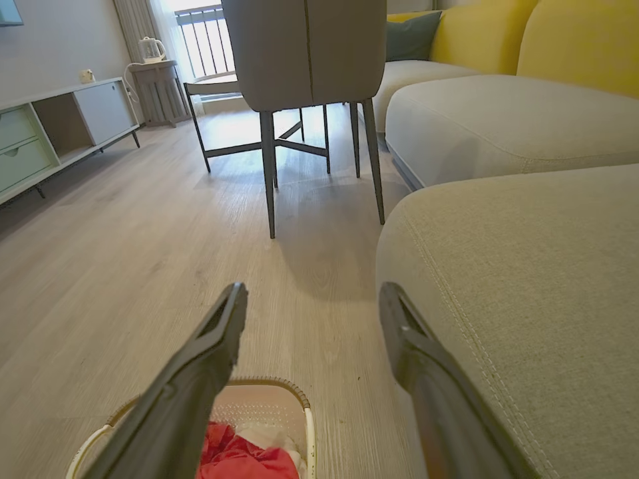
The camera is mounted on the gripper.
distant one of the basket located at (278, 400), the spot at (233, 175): spot at (233, 175)
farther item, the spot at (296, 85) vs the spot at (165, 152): spot at (165, 152)
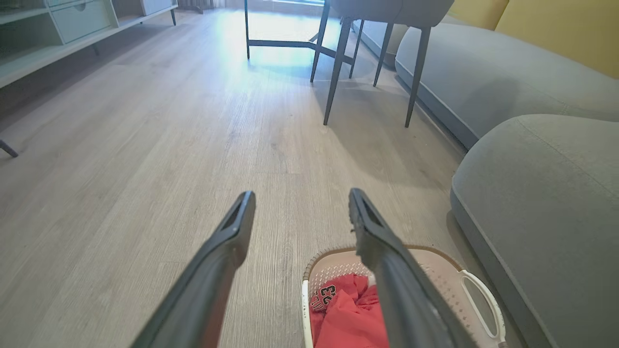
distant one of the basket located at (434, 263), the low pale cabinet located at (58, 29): low pale cabinet
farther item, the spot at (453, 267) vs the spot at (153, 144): spot at (153, 144)
